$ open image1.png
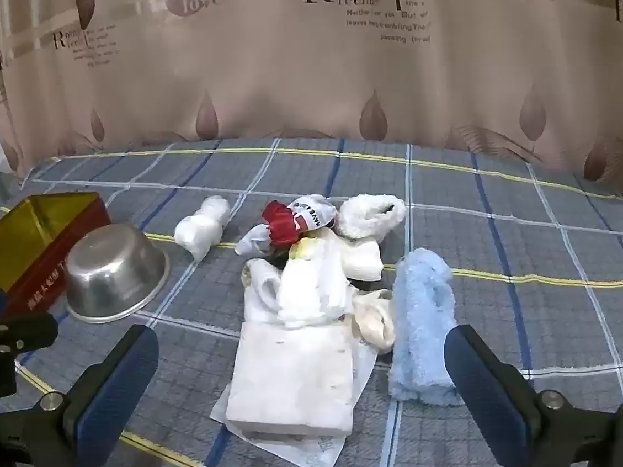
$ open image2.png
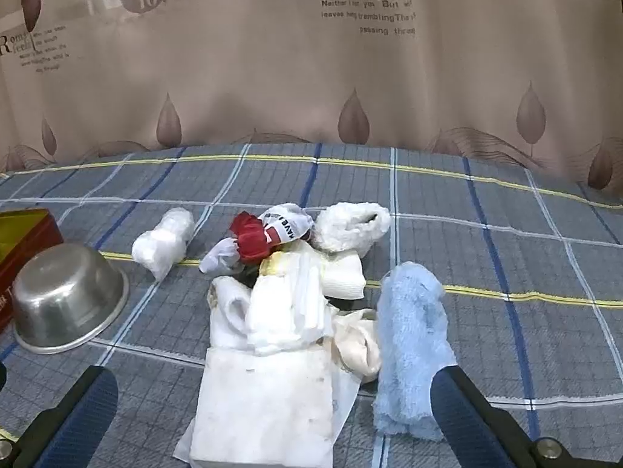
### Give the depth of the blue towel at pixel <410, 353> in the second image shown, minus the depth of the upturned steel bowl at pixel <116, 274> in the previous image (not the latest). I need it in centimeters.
-8.4

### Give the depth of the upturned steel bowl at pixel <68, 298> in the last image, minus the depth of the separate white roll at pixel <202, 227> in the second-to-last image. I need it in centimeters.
-5.8

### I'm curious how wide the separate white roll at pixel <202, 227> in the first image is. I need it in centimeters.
4.0

